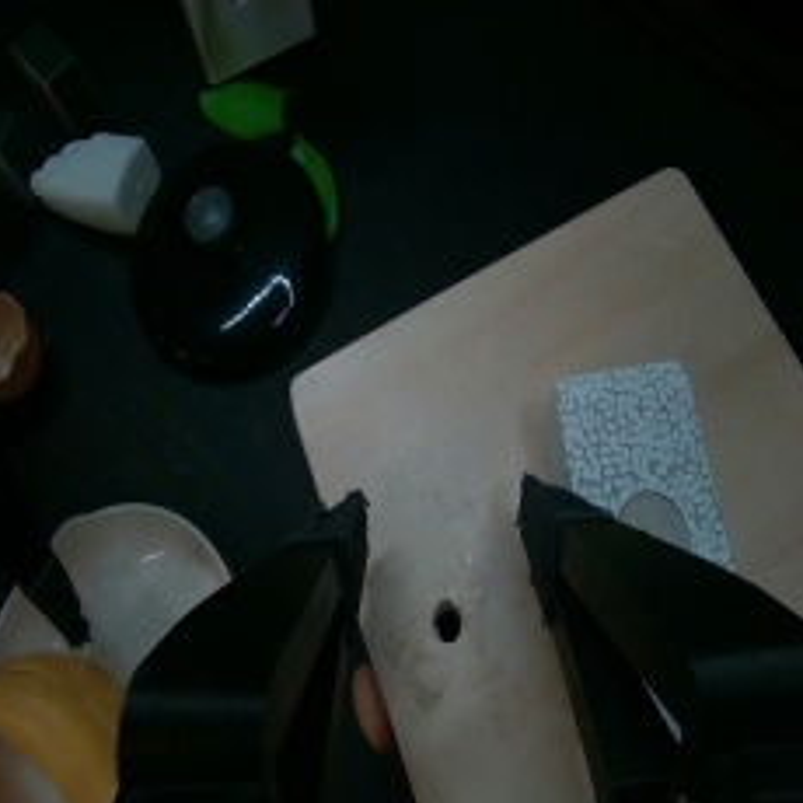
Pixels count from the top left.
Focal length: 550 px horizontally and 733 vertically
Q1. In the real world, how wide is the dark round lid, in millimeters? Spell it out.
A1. one hundred eight millimetres

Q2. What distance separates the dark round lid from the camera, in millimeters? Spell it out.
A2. two hundred ninety-two millimetres

